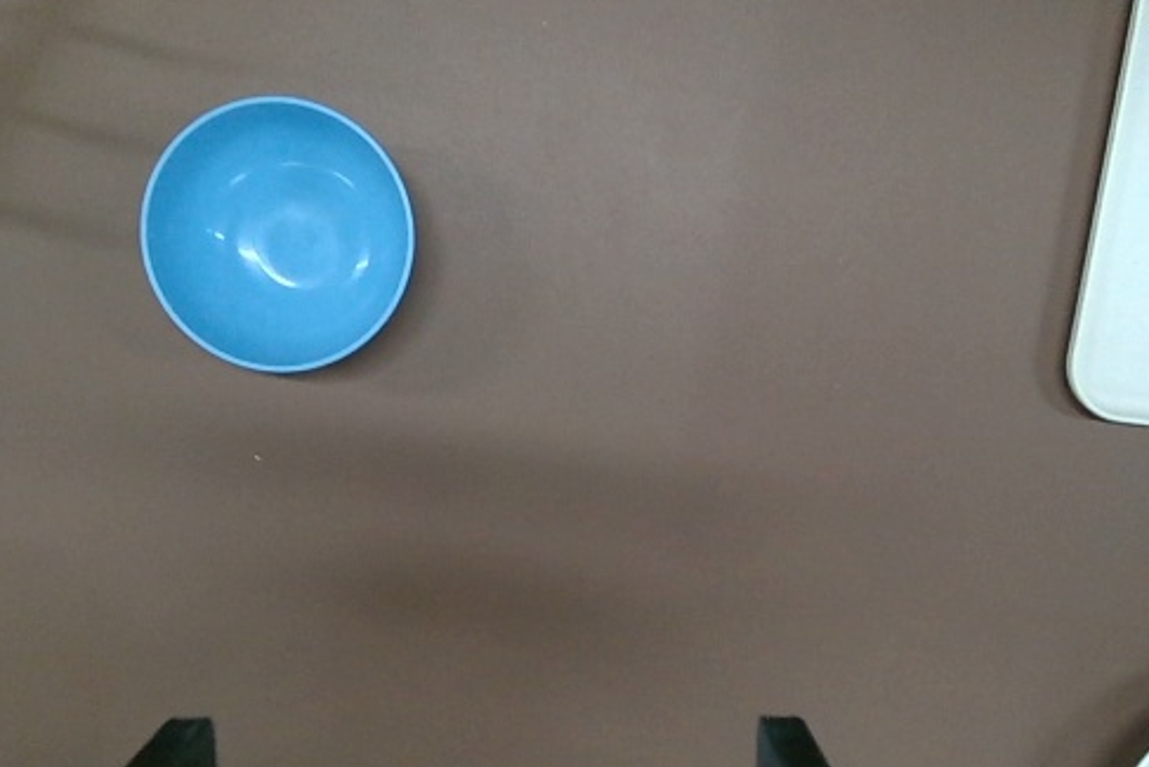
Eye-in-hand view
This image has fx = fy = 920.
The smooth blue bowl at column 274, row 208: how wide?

13.2 centimeters

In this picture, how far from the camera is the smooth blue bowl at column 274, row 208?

48.2 centimeters

